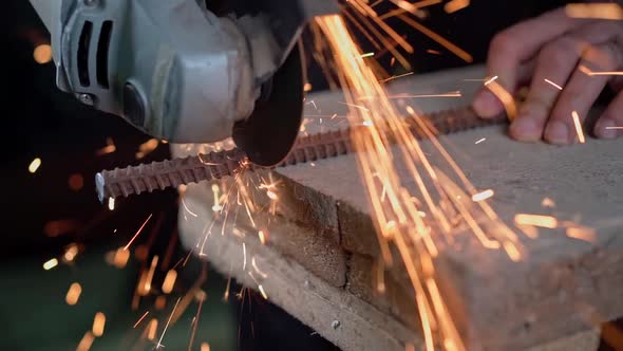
<question>What's the depth to the rusty metal rod (centimetres)? Just the number.</question>
<answer>63.2</answer>
